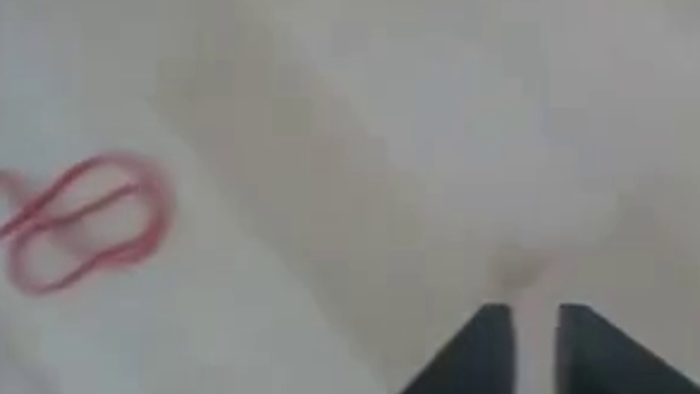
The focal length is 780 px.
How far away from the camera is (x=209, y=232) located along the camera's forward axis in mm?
261

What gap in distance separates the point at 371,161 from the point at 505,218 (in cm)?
4.5

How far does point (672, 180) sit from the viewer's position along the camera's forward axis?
212mm

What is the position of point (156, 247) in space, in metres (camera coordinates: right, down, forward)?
(-0.063, 0.017, 0.268)

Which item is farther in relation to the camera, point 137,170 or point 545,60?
point 137,170

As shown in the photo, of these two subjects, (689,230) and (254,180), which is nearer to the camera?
(689,230)

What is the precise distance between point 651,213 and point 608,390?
0.492ft

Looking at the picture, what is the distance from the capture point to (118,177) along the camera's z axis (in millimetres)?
273

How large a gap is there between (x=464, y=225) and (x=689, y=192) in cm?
6.6

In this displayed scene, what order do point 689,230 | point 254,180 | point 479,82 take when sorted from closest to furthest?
point 689,230 → point 479,82 → point 254,180

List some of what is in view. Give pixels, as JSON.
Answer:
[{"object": "red band", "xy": [63, 223]}]

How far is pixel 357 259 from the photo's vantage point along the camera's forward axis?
24.4cm

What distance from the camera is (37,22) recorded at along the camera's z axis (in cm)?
28.4

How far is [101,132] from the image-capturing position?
0.275 meters

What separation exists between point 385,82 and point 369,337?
0.260 feet

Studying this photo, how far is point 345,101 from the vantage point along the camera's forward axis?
24.6 centimetres

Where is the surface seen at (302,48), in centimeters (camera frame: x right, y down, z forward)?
(-1.4, -4.7, 25.1)

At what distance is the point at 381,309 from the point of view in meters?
0.241
